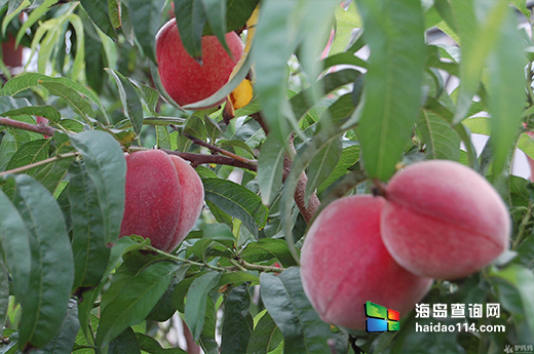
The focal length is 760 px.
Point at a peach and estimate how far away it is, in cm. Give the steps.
Pixel: (354, 265)
Edge pixels: (327, 206), (365, 327)
Size in the image = √((365 - 327)² + (327 - 206)²) = 127 px
Physical size ≈ 7.3 cm
Distance = focal length × physical size / size in the image = 760 × 7.3 / 127 = 43.7 cm
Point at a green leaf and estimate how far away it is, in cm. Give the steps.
Pixel: (44, 263)
Edge pixels: (40, 185), (46, 341)
Size in the image = √((46 - 40)² + (341 - 185)²) = 156 px
Physical size ≈ 9.2 cm
Distance = focal length × physical size / size in the image = 760 × 9.2 / 156 = 44.8 cm
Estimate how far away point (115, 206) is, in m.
0.455
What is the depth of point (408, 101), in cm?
37.4
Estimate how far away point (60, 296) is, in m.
0.439
